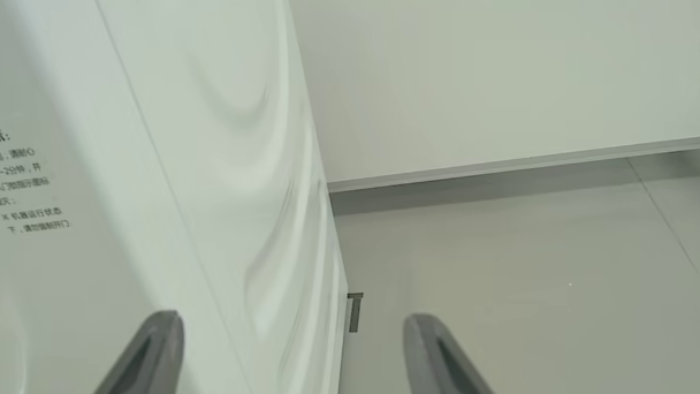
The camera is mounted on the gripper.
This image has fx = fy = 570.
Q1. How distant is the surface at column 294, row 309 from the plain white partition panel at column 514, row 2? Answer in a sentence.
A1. Taking depth into account, the plain white partition panel at column 514, row 2 and the surface at column 294, row 309 are 0.483 m apart.

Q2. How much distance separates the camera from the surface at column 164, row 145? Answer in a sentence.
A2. The range from the camera to the surface at column 164, row 145 is 0.256 m.

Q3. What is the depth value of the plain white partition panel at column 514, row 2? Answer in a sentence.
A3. In camera coordinates, the plain white partition panel at column 514, row 2 has a depth of 0.735 m.

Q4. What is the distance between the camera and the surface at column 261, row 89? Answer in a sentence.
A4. The scene depth at the surface at column 261, row 89 is 0.434 m.

